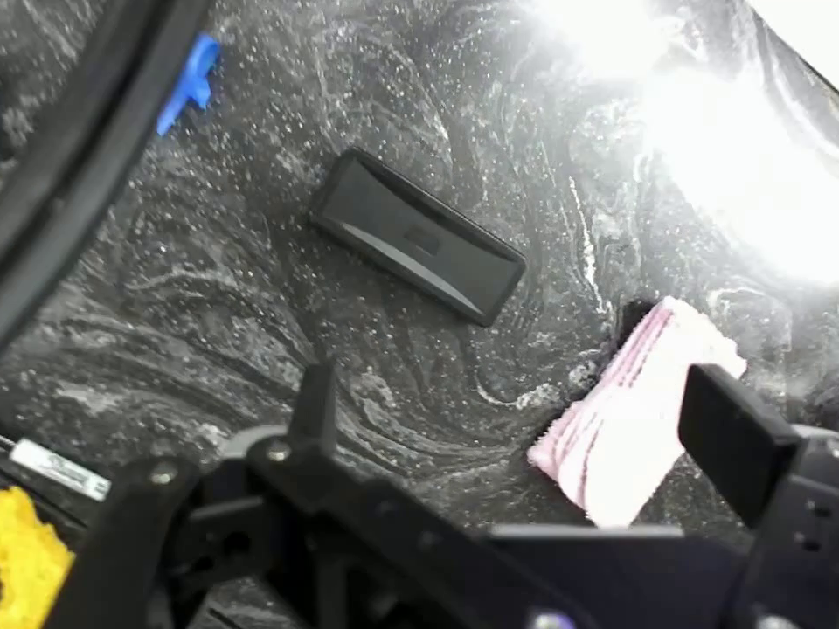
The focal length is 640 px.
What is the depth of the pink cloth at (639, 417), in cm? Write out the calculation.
Physical span ~ 14.2 cm
Opposite edges: (570, 498), (716, 329)
Span in pixels = sqrt((716 - 570)**2 + (498 - 329)**2) = 223 px
Depth = focal length * physical span / span in pixels = 640 * 14.2 / 223 = 40.8 cm
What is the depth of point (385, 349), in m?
0.388
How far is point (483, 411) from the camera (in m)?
0.405
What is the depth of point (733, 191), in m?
0.421
